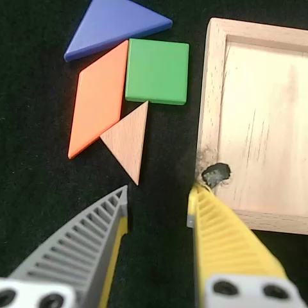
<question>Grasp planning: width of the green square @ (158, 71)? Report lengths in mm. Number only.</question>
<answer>35</answer>
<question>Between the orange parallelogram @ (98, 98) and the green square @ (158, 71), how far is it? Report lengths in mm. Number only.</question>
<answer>37</answer>
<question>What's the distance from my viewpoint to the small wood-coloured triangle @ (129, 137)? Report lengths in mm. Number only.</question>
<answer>160</answer>
